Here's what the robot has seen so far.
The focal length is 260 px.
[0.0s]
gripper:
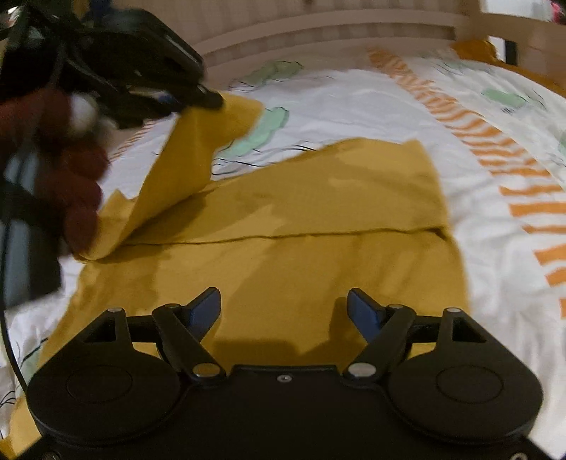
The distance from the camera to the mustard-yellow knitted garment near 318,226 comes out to 8.9 in.
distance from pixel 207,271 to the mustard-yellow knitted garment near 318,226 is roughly 4.1 in
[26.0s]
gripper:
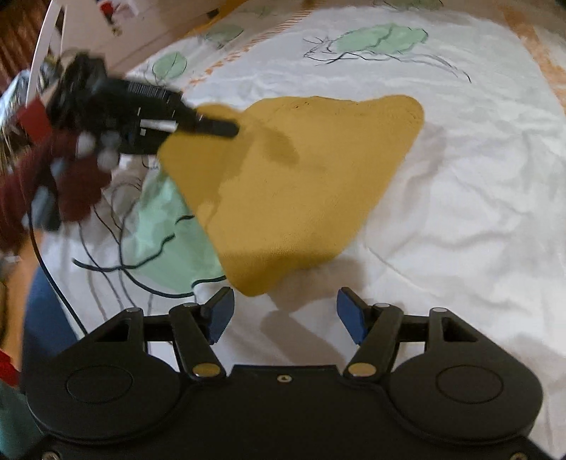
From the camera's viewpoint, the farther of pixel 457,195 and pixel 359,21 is pixel 359,21.
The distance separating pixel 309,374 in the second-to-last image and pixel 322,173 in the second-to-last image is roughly 9.7 in.
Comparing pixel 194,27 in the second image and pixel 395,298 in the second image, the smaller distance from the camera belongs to pixel 395,298 in the second image.
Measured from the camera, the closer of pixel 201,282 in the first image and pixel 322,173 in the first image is pixel 201,282 in the first image.
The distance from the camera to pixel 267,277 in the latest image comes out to 6.5 in.
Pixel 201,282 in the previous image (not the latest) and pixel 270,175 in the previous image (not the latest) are 6.2 in apart.
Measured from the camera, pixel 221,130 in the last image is 9.1 in away.
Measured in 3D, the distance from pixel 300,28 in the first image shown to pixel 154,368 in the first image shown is 48.7 in.
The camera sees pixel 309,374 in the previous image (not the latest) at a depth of 2.2 in.
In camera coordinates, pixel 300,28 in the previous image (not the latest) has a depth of 34.9 in.
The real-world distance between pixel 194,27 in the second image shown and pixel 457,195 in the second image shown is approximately 54.2 in.
